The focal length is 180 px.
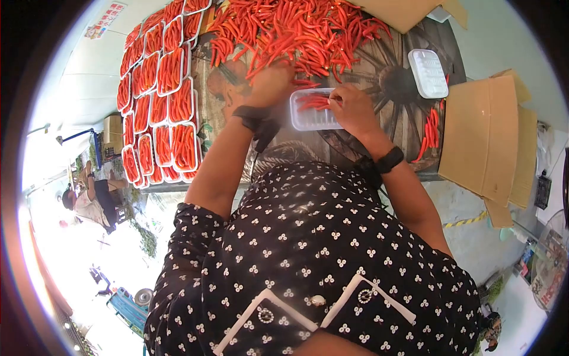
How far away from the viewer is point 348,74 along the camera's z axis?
1.192ft

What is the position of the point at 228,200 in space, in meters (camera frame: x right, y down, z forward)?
(-0.113, 0.019, 0.268)

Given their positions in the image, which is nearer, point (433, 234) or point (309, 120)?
point (433, 234)

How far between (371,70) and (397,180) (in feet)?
0.921

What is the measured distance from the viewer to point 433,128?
1.212 ft

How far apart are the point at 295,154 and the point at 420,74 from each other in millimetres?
387

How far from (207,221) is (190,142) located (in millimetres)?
305

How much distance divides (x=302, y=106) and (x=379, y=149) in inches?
7.87

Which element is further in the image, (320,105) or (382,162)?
(320,105)

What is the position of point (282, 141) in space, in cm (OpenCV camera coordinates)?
(-4.5, -11.3, 42.9)

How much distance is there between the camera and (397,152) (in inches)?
11.69

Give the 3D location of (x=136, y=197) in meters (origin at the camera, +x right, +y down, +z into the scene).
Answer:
(-1.732, 0.099, 1.325)

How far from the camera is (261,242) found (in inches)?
6.24

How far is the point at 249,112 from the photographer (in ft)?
0.886

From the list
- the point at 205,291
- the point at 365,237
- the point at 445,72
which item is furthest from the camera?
the point at 445,72

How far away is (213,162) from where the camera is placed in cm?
24.9

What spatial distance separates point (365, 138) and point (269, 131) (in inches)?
7.11

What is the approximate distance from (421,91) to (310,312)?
1.631 feet

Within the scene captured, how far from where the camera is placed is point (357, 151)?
433 mm

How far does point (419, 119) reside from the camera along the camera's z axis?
14.85 inches

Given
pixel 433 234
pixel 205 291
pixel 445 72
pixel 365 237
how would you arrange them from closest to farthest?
pixel 205 291 → pixel 365 237 → pixel 433 234 → pixel 445 72

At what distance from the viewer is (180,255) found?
0.536 feet

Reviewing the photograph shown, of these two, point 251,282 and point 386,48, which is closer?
point 251,282
